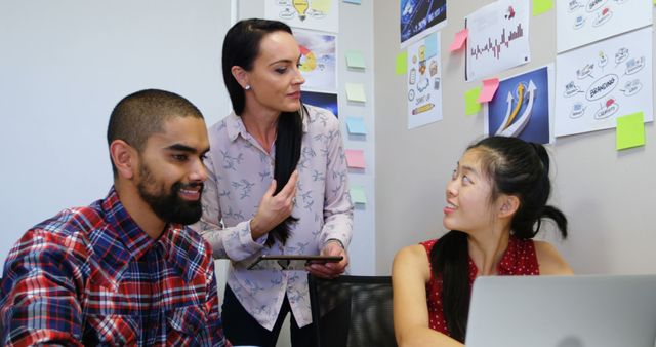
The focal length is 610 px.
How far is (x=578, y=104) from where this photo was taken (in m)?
1.49

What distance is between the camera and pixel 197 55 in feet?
7.30

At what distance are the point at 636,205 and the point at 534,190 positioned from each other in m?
0.22

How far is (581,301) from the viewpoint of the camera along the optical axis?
740 mm

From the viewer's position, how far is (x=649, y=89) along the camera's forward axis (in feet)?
4.35

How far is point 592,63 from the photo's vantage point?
4.79ft

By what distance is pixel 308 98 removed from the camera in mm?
2344

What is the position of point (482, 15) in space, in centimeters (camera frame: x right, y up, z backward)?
(46, 47, -184)

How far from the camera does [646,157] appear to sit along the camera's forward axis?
133 cm

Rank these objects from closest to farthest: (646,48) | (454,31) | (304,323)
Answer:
(646,48)
(304,323)
(454,31)

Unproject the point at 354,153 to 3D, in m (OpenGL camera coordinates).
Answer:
(0.10, 0.08, -2.43)

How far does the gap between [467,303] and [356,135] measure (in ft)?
3.98

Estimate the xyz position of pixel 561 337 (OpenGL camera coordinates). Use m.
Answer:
(0.28, -0.20, -0.74)

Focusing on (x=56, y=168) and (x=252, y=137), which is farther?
(x=56, y=168)

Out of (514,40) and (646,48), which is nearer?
(646,48)

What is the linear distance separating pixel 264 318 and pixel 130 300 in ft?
1.76

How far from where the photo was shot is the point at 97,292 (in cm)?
104

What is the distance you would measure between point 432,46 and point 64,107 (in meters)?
1.25

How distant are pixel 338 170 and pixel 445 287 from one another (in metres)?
0.52

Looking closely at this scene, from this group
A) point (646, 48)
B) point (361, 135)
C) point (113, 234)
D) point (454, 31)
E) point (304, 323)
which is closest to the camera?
point (113, 234)

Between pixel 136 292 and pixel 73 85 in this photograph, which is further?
pixel 73 85

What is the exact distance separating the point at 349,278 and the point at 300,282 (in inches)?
10.7

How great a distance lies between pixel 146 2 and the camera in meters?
2.16
